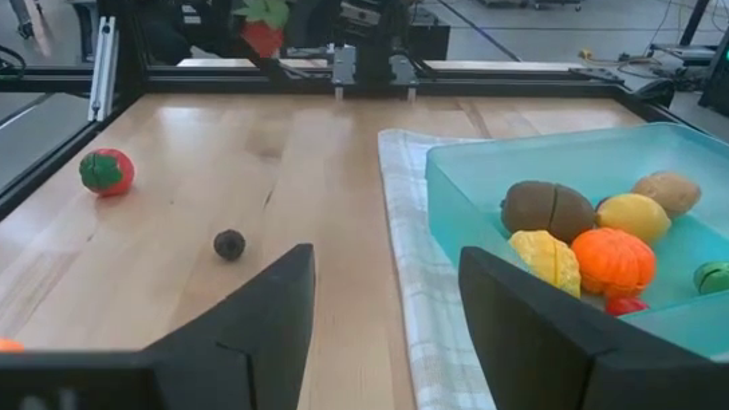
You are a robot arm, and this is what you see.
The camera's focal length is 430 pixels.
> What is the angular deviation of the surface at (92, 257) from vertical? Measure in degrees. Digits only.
90
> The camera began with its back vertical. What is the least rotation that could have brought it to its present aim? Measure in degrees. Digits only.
34
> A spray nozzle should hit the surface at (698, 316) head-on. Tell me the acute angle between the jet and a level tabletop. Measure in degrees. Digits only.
3
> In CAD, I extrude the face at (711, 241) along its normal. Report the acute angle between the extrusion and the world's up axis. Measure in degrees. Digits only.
3
